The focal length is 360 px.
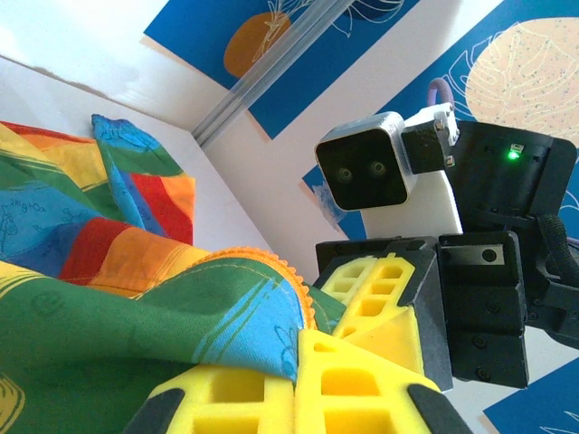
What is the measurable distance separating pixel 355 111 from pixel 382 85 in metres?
0.07

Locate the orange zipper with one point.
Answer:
(271, 258)

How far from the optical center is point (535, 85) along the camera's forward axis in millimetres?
610

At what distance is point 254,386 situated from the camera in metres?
0.07

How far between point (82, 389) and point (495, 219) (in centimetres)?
22.7

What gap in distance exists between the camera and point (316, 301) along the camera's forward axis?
13.1 cm

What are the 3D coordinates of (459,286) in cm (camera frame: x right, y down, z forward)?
(7.9, 3.3, 16.6)

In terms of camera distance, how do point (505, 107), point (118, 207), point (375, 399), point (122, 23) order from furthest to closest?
point (505, 107) > point (122, 23) > point (118, 207) > point (375, 399)

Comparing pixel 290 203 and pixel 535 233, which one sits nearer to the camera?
pixel 535 233

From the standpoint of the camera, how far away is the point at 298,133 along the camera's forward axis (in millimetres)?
763

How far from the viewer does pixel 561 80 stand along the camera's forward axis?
0.60 metres

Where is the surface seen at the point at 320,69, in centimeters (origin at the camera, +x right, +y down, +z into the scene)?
(6.5, -31.2, 75.1)

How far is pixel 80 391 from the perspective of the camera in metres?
0.07

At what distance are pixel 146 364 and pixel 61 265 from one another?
26.5 centimetres

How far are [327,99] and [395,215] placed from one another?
60.6 cm

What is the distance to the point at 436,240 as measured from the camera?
0.550ft

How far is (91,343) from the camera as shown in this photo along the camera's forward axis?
2.74 inches

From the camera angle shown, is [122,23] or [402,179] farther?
[122,23]
